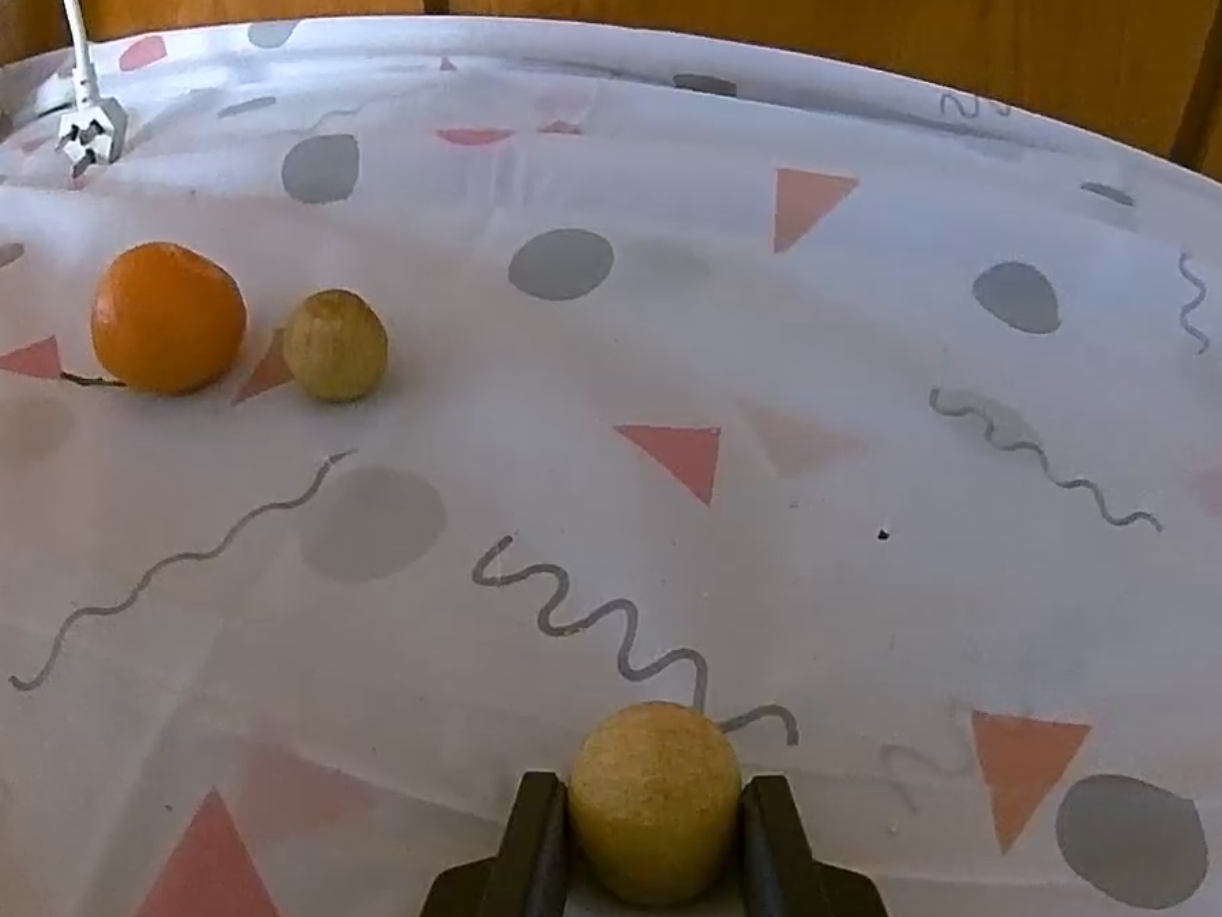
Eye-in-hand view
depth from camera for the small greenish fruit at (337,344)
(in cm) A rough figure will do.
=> 17 cm.
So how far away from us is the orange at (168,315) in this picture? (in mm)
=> 163 mm.
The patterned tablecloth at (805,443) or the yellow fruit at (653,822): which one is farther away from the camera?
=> The patterned tablecloth.
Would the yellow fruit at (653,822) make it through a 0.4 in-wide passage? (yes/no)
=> No.
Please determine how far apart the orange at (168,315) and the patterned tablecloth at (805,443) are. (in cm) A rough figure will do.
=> 15 cm.
